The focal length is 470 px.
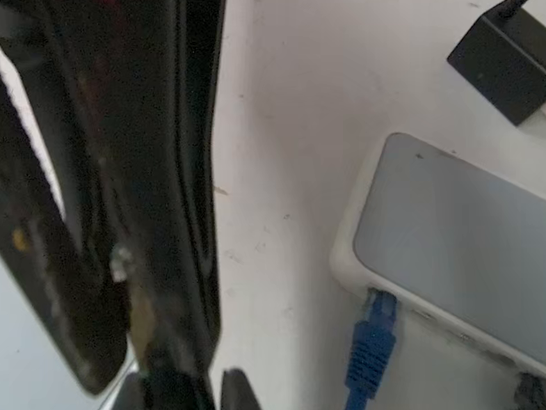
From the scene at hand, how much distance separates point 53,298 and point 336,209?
17.3 centimetres

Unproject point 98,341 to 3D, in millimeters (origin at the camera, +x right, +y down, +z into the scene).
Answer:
(-28, 20, 74)

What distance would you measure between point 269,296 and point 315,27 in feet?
0.478

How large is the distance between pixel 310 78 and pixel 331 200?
0.214ft

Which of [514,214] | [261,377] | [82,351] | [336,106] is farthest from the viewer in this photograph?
[336,106]

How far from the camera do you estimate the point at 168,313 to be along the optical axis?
0.226ft

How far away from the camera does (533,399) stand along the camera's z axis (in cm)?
20.4

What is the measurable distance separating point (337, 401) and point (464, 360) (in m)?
0.056

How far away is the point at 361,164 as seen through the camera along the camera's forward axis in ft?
0.785

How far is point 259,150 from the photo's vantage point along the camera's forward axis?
229 millimetres

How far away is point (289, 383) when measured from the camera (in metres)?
0.196

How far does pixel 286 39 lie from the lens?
25.9 cm

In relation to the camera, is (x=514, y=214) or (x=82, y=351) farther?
(x=514, y=214)

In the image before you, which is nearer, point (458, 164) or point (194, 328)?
point (194, 328)

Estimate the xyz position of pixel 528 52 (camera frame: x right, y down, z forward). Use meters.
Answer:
(0.120, -0.070, 0.243)

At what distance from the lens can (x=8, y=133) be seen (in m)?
0.057

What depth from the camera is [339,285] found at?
21.5cm
